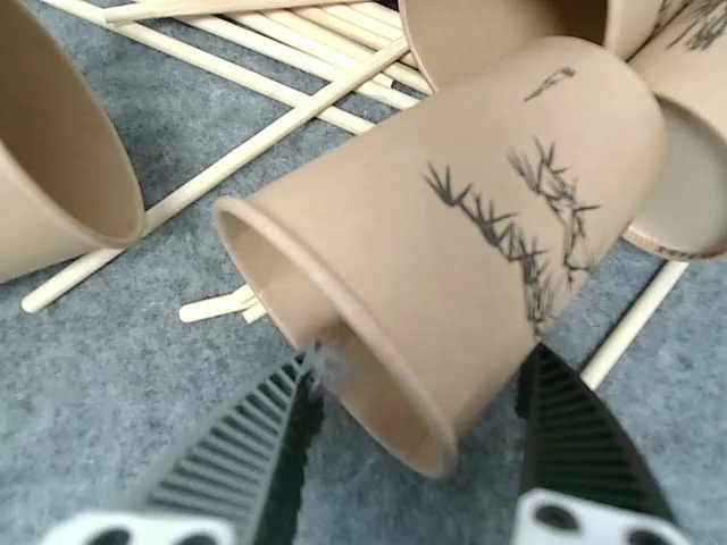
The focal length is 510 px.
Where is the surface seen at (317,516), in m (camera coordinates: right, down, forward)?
(-0.013, 0.068, 0.145)

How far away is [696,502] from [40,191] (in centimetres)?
19.1

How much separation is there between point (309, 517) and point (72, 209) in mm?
109

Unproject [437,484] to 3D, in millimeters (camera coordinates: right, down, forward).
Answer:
(22, 61, 149)

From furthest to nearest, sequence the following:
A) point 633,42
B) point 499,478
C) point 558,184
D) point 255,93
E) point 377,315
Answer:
point 255,93
point 499,478
point 633,42
point 558,184
point 377,315

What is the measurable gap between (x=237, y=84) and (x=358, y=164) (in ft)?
0.36

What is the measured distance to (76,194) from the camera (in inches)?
5.74

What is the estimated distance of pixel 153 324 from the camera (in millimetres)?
158

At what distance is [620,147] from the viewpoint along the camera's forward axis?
0.365ft

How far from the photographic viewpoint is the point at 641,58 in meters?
0.13

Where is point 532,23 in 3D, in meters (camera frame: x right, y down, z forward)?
(0.060, -0.088, 0.181)

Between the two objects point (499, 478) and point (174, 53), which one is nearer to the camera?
point (499, 478)

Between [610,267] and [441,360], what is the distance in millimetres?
114

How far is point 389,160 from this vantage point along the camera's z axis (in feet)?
0.31

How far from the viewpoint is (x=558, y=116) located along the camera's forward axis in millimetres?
108

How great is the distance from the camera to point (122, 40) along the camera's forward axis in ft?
0.60

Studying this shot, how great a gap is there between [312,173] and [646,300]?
0.422ft

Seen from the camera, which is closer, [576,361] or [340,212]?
[340,212]

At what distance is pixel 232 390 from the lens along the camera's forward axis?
0.15 m

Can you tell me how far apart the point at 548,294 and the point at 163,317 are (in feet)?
0.37

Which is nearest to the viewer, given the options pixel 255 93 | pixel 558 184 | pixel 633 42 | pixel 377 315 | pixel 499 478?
pixel 377 315

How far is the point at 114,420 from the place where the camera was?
0.492 feet
